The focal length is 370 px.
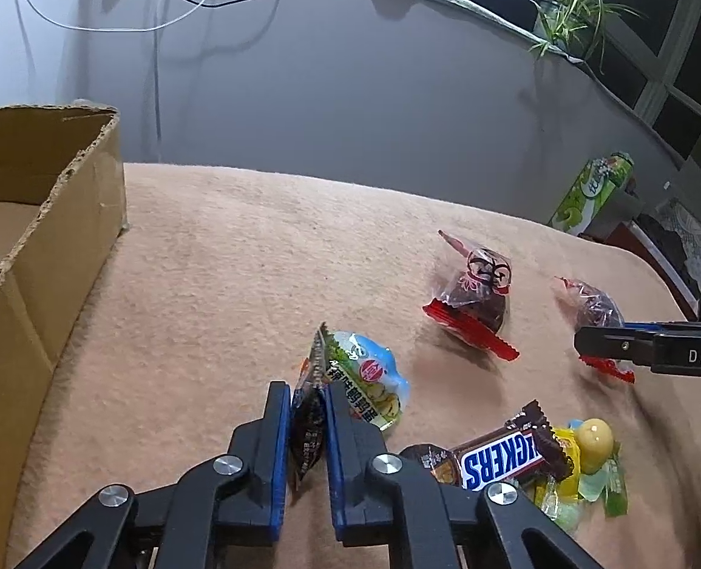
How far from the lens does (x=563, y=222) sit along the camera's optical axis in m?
0.88

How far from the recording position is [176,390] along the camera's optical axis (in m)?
0.12

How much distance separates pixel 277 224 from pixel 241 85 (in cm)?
47.6

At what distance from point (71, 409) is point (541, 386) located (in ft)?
0.74

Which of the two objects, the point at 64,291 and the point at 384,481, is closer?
the point at 384,481

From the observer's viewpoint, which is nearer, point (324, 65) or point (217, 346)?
point (217, 346)

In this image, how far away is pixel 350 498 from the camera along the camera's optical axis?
0.226 ft

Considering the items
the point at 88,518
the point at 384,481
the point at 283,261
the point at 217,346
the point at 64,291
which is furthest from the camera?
the point at 283,261

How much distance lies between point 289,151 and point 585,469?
656 mm

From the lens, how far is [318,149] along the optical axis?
66.5 cm

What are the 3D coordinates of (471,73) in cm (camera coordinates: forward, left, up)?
(59.6, -23.8, 39.4)

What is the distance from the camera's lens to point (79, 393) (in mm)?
107

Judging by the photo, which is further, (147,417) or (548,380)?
(548,380)

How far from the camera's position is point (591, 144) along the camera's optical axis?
0.75m

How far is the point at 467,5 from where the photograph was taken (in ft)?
1.62

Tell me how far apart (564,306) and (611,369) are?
0.06 meters

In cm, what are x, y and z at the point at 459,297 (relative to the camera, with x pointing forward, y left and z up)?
(17.7, -5.3, -0.6)

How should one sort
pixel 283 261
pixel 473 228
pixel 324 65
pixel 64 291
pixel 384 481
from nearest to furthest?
pixel 384 481, pixel 64 291, pixel 283 261, pixel 473 228, pixel 324 65

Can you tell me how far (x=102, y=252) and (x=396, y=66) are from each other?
1.955 feet

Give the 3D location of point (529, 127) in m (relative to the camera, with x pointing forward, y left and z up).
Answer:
(0.698, -0.399, 0.341)

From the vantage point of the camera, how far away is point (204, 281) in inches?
6.38

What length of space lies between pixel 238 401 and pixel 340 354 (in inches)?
1.67

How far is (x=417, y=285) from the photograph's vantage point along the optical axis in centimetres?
20.8
